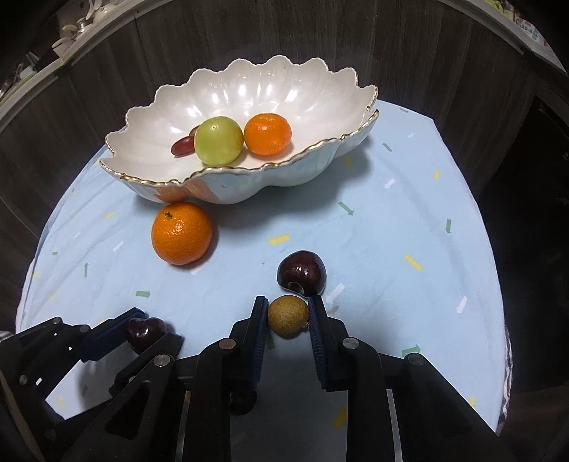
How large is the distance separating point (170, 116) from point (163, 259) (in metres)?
0.217

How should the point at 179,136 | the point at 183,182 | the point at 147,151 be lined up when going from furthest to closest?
the point at 179,136 → the point at 147,151 → the point at 183,182

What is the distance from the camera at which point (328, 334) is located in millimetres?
86

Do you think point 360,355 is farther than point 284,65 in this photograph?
No

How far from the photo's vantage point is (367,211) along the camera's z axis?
6.50 inches

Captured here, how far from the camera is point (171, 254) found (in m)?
0.135

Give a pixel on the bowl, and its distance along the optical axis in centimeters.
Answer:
[319, 168], 13.7 centimeters

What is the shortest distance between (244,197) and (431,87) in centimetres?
52.0

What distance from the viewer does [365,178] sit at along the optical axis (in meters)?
0.184

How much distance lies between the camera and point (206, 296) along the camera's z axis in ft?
0.458

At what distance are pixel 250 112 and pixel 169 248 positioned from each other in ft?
0.745

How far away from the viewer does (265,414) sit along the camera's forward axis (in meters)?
0.098

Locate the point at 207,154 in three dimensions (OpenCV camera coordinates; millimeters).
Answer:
(-72, -82, 178)

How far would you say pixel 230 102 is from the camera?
0.263m

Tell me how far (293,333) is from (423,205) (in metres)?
0.150

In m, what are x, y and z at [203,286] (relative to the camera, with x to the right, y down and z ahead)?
(-0.058, 0.029, 0.143)

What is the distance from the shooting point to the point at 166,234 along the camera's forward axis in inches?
5.14

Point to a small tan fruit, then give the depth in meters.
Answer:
[287,316], 0.109 meters

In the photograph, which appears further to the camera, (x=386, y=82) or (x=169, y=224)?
(x=386, y=82)
